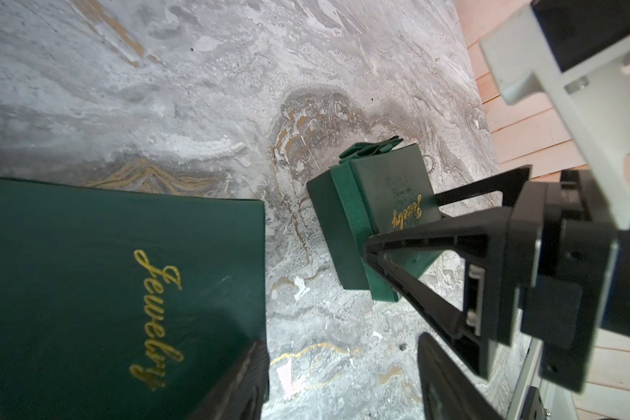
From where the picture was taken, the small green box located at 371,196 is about 0.15 metres away.
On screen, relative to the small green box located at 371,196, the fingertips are lower.
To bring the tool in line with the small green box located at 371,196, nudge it right.
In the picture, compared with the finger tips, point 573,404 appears lower.
